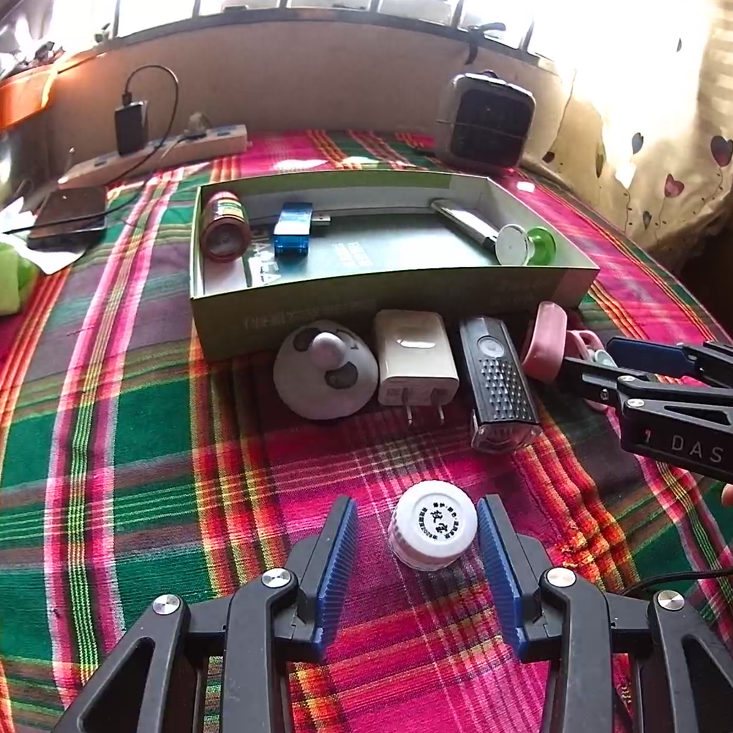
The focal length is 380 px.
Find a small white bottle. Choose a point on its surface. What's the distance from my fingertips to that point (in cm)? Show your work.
Where the fingertips would meet: at (413, 506), depth ≈ 13.1 cm
Small white bottle: at (432, 525), depth ≈ 11.2 cm
Ahead = object depth − fingertip depth = 11.2 − 13.1 = -1.9 cm
Right of the fingertips ≈ 0.6 cm
Down from the fingertips ≈ 0.1 cm
Total distance = √(ahead² + right² + down²) = √((-1.9)² + 0.6² + 0.1²) = 2.0 cm
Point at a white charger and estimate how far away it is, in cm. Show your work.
Position in the image: (416, 359)
Edges: (379, 367), (454, 363)
Size in the image = √((454 − 379)² + (367 − 363)²) = 75 px
True size ≈ 3.1 cm
Distance from the camera = focal length × true size ÷ size in the image = 380 × 3.1 ÷ 75 = 15.7 cm
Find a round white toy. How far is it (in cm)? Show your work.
Position in the image: (324, 377)
Edges: (276, 389), (372, 354)
Size in the image = √((372 − 276)² + (389 − 354)²) = 102 px
True size ≈ 4.1 cm
Distance from the camera = focal length × true size ÷ size in the image = 380 × 4.1 ÷ 102 = 15.3 cm
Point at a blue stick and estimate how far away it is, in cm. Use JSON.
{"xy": [294, 227], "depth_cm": 20.4}
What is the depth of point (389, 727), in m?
0.084
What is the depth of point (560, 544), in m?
0.135
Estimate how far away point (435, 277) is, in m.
0.169
